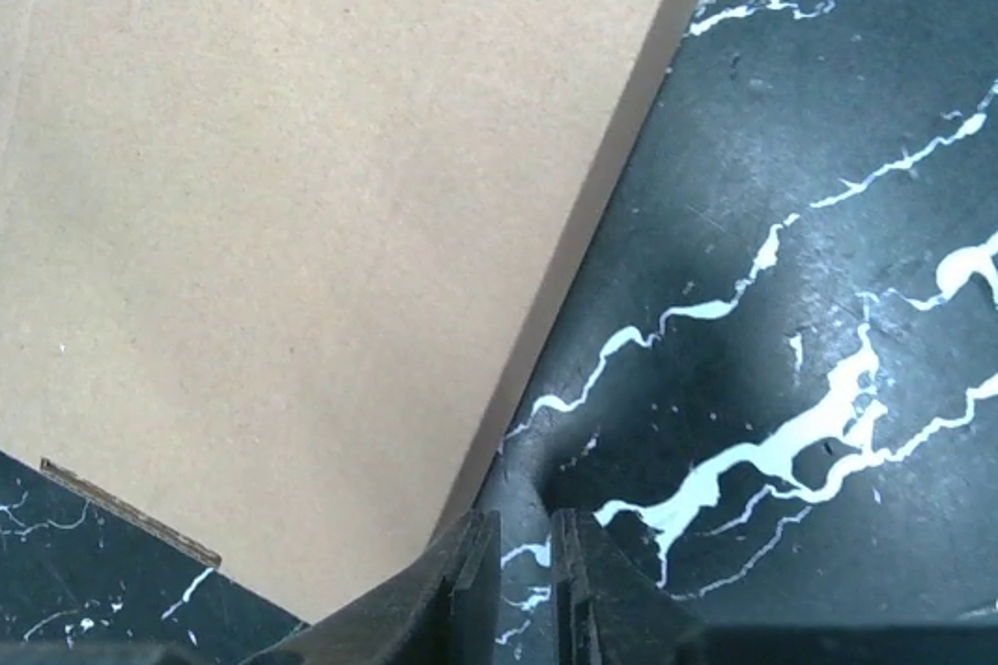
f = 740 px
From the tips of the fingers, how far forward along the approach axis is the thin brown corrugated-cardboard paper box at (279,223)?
It's 41 millimetres.

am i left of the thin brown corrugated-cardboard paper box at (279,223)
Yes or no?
No.

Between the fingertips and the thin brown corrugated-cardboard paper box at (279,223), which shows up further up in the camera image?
In the camera image, the thin brown corrugated-cardboard paper box at (279,223) appears further up.

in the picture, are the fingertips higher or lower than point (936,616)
The fingertips are higher in the picture.

